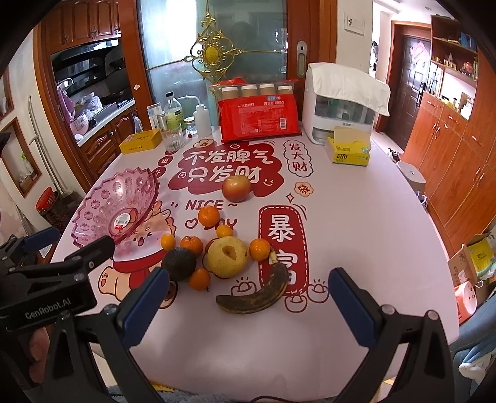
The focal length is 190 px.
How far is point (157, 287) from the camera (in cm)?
9.2
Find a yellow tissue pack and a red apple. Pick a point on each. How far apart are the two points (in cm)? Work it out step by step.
Yellow tissue pack: pixel (348, 147), depth ≈ 51.2 cm
Red apple: pixel (236, 186), depth ≈ 41.1 cm
Gap in the image plane ≈ 37.2 cm
Depth gap = 51.2 - 41.1 = 10.1 cm
Distance = √(gap in the image plane² + depth gap²) = √(37.2² + 10.1²) = 38.5 cm
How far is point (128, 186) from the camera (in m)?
0.46
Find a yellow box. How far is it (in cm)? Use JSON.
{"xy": [145, 140], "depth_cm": 64.1}
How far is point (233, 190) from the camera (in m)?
0.41
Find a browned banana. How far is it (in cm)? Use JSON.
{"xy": [266, 297], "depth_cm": 27.4}
